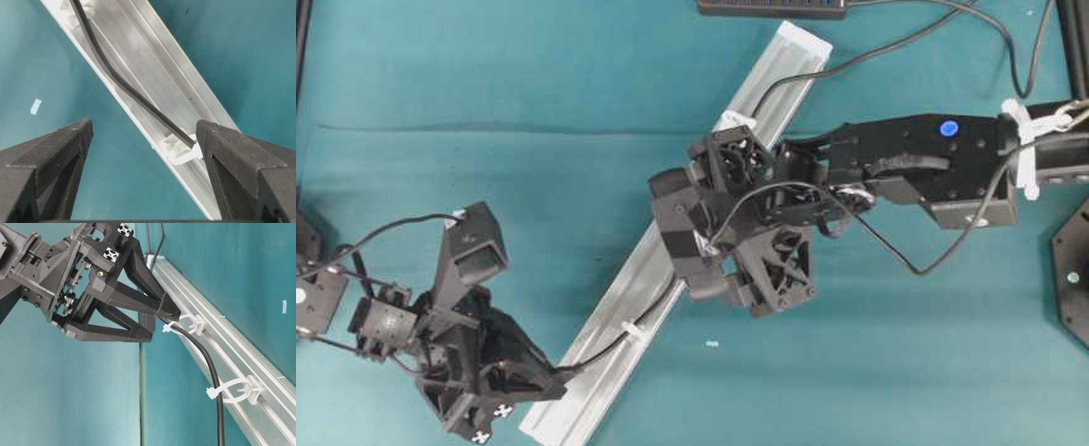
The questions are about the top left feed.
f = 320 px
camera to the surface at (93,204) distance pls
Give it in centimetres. About 25.7 cm.
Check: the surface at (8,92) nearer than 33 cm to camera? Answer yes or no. Yes.
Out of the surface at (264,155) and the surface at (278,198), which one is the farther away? The surface at (264,155).
